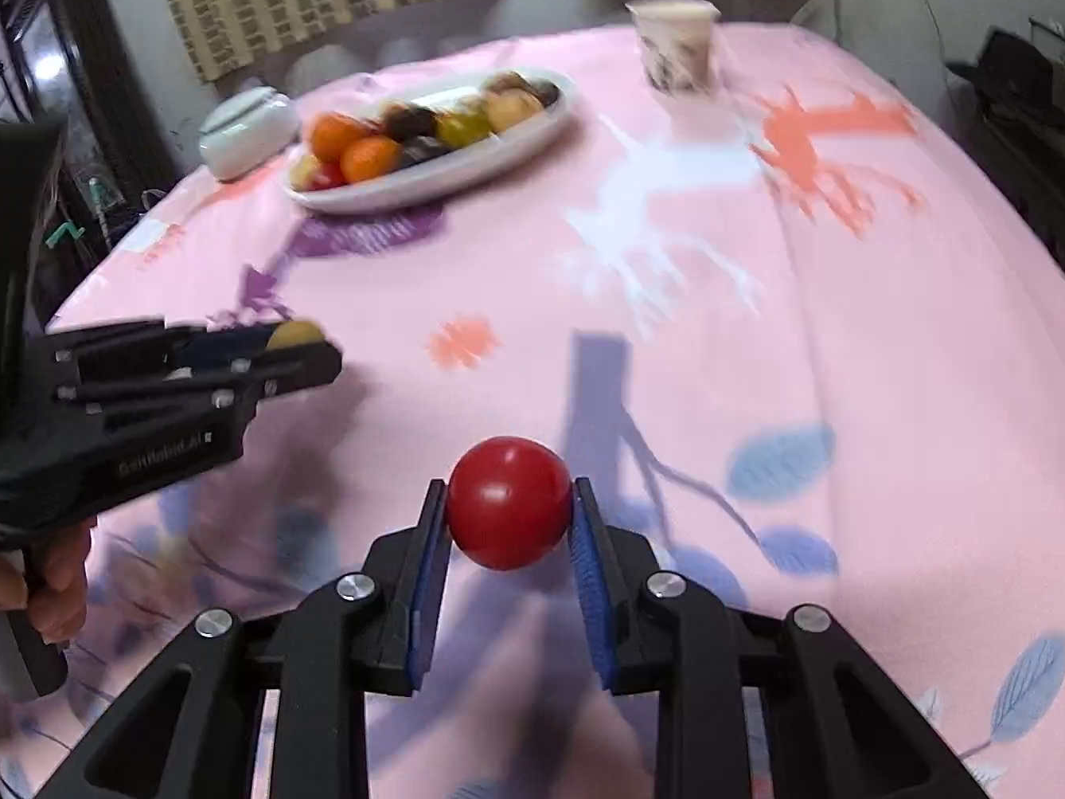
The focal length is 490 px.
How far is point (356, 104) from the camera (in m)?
0.524
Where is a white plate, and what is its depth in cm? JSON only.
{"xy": [477, 163], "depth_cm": 28.6}
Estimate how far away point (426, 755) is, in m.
0.110
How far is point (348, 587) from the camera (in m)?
0.074
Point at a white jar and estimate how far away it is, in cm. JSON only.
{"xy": [251, 124], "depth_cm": 46.8}
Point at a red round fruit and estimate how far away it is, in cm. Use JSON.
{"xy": [508, 509], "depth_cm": 10.3}
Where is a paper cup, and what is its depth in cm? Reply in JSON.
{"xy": [676, 27], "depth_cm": 29.1}
